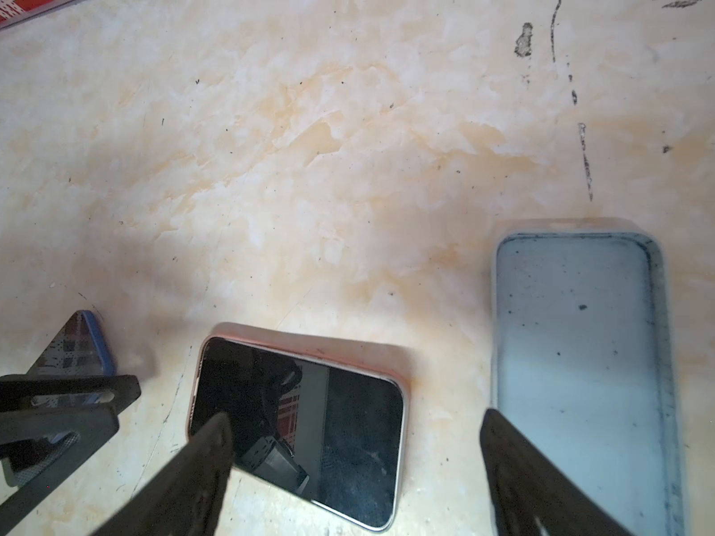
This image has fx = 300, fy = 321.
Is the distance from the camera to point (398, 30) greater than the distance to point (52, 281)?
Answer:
No
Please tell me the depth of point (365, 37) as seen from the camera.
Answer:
8.6 in
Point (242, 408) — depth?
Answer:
7.8 in
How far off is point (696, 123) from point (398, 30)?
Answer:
7.0 in
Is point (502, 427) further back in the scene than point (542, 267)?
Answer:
No
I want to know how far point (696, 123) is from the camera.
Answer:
6.0 in
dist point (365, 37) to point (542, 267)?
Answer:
7.6 in
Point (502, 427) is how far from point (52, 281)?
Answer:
15.6 in
